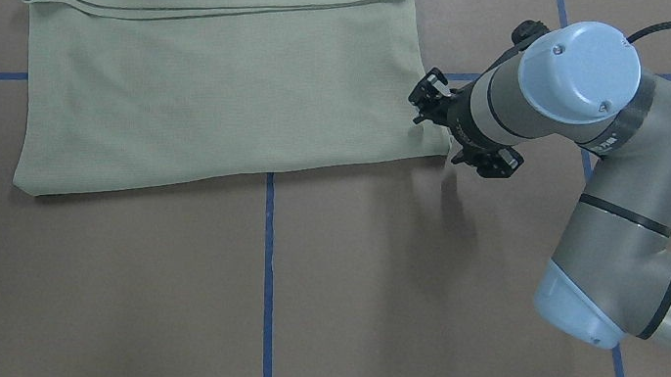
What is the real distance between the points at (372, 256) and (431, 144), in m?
0.16
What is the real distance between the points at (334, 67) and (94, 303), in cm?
41.8
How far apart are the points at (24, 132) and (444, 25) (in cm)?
56.7
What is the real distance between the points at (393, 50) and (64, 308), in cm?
51.6
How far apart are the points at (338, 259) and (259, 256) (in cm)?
9.4
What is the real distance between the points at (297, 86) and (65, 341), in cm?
41.6
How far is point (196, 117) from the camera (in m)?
0.87
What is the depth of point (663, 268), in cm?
53.8
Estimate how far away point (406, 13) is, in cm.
91.7
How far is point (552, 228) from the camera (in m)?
0.83
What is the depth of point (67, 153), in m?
0.83
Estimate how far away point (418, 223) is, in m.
0.83
